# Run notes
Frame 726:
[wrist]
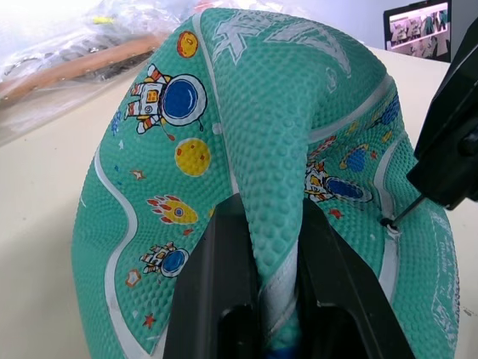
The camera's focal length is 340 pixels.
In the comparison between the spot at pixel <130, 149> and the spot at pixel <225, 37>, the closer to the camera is the spot at pixel <225, 37>.
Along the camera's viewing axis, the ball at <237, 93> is 80 millimetres out.
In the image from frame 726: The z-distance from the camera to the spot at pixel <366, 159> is 132 millimetres.
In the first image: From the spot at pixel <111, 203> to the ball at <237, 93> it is 73 millimetres.
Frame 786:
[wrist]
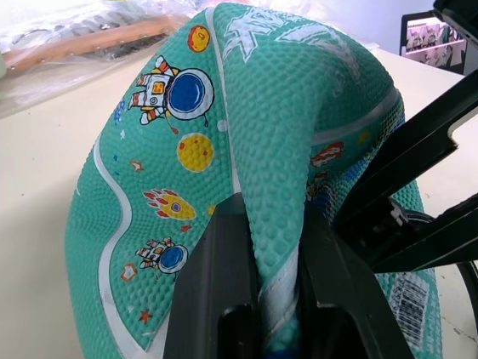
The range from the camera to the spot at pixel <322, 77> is 78 millimetres.
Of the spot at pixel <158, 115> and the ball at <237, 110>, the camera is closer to the ball at <237, 110>.
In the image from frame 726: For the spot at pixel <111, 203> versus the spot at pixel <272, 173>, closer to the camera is the spot at pixel <272, 173>.
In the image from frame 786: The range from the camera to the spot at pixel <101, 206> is 122 millimetres.
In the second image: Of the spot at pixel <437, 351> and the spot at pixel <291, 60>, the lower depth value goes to the spot at pixel <291, 60>.
